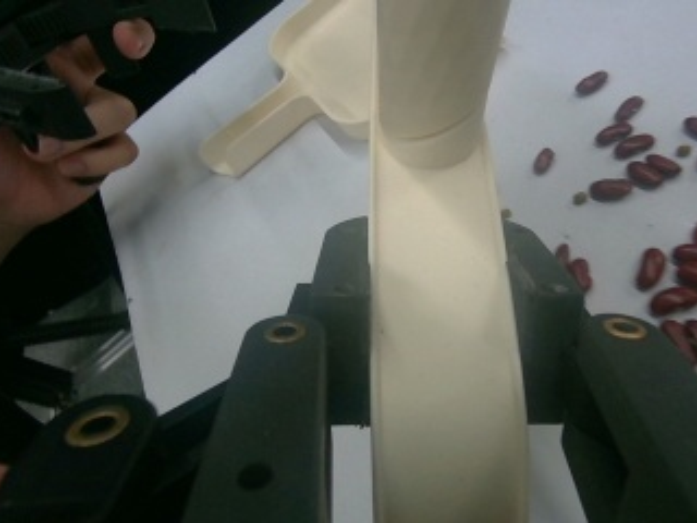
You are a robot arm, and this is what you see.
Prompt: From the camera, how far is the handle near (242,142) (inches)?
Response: It's about 11.9 in away.

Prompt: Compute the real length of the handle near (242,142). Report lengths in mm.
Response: Best guess, 82 mm.

